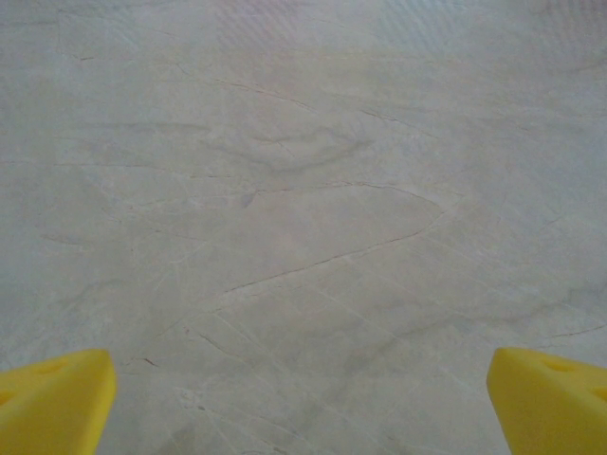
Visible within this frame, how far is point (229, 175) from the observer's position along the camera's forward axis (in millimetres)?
204

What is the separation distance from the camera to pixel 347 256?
177 millimetres

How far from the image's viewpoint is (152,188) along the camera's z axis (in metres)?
0.197

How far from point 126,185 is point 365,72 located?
0.593 ft

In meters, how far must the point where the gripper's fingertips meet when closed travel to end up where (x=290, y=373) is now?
0.056

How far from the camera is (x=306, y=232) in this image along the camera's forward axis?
18.4 centimetres

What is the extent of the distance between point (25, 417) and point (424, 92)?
26.8cm

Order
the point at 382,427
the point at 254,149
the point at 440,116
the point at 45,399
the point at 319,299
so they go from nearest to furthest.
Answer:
the point at 45,399, the point at 382,427, the point at 319,299, the point at 254,149, the point at 440,116

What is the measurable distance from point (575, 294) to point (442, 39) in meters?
0.227

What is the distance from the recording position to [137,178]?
0.200m

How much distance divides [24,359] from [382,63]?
0.277m

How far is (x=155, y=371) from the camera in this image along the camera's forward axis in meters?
0.143

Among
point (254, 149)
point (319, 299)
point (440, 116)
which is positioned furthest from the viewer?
point (440, 116)

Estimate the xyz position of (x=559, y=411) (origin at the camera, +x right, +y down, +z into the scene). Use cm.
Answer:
(5.0, 3.5, 7.1)

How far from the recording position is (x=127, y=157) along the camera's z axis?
20.9 cm

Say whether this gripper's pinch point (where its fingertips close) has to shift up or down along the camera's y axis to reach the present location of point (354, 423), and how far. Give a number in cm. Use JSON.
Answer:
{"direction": "down", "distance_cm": 3.6}

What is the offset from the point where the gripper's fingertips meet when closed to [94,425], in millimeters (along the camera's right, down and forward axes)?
(-49, 11, -6)

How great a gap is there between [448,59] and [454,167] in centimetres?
12.0

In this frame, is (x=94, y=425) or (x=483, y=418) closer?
(x=94, y=425)

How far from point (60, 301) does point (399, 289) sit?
14.8 cm

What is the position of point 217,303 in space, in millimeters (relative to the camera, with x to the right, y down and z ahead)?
(-35, 32, 160)

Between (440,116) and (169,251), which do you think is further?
(440,116)

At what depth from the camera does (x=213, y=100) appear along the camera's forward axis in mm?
242

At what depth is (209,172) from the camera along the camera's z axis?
0.205 metres

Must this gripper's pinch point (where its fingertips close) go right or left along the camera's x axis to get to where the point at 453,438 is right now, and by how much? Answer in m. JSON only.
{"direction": "right", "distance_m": 0.056}

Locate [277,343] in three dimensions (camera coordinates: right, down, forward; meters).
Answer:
(-0.008, 0.047, 0.151)

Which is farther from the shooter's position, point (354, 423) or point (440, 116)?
point (440, 116)
